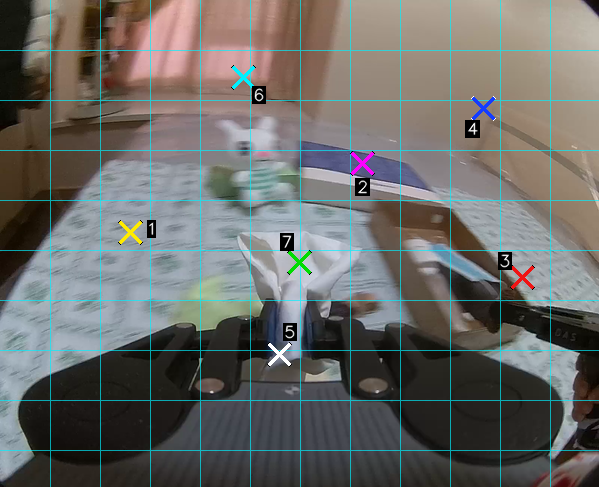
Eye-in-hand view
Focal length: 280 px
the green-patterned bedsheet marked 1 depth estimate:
42.4 centimeters
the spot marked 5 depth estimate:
11.6 centimeters
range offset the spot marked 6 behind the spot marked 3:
128.0 centimeters
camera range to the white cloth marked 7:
16.7 centimeters
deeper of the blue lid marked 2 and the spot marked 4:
the spot marked 4
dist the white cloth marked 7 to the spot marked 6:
204.8 centimeters
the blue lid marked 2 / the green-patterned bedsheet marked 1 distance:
59.2 centimeters
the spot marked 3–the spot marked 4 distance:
151.0 centimeters
